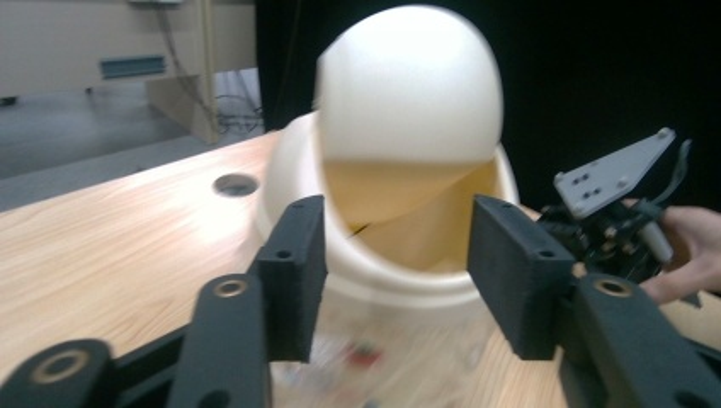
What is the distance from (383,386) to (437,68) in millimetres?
150

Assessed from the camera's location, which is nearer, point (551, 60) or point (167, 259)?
point (167, 259)

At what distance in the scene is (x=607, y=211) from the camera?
271 mm

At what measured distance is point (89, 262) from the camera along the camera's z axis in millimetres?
303

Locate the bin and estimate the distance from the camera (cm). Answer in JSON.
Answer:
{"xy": [400, 247], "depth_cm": 21.8}

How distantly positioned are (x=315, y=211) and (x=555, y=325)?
5.8 centimetres

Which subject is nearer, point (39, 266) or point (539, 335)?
point (539, 335)

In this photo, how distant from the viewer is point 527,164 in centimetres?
94.2

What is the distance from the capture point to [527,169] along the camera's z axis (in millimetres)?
945

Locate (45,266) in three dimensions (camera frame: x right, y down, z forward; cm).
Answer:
(-25.2, 4.9, 29.3)

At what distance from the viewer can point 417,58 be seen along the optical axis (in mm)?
147

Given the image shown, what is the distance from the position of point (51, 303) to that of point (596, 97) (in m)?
0.95

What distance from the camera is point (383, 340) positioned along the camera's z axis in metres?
0.16

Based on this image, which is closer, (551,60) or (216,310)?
(216,310)

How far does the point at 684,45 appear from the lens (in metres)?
0.66

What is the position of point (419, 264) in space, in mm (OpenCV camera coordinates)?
(34, 35, 216)

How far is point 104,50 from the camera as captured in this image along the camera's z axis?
3.987 ft

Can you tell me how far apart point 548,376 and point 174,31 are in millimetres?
1549
